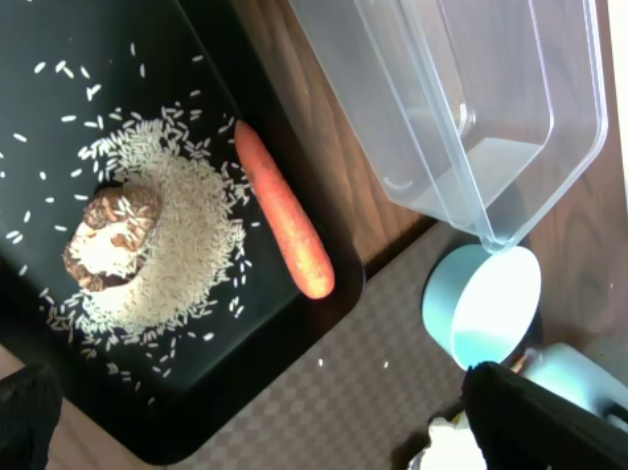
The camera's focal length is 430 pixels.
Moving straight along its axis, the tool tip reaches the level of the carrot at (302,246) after 0.184 meters.
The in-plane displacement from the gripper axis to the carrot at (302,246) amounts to 0.025 meters to the right and 0.063 meters down.
